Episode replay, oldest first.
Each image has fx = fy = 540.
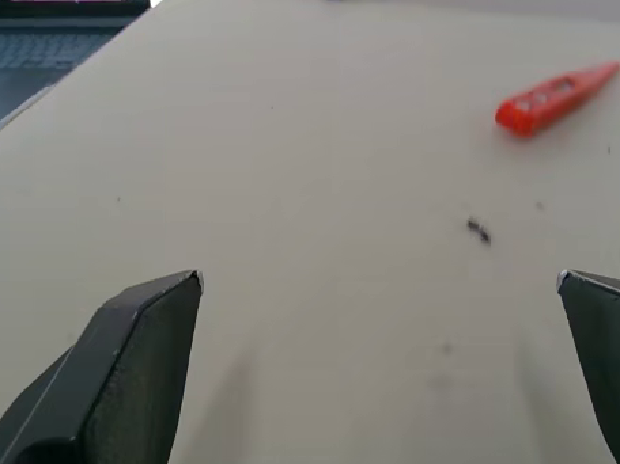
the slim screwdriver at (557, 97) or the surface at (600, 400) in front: the surface at (600, 400)
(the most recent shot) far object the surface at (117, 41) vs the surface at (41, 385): the surface at (117, 41)
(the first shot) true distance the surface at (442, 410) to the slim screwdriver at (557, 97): 175 millimeters
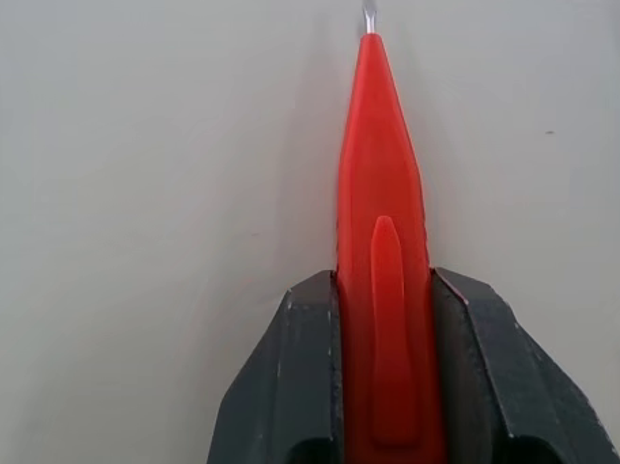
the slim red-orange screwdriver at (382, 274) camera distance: 91 millimeters
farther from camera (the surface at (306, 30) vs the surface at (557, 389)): the surface at (306, 30)
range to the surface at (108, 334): 100 millimeters
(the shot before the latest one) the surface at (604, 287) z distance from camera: 86 millimeters
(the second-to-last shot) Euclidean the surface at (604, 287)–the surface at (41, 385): 84 millimeters
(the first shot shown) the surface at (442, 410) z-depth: 132 millimeters
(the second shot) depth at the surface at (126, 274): 109 millimeters
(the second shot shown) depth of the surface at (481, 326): 72 millimeters
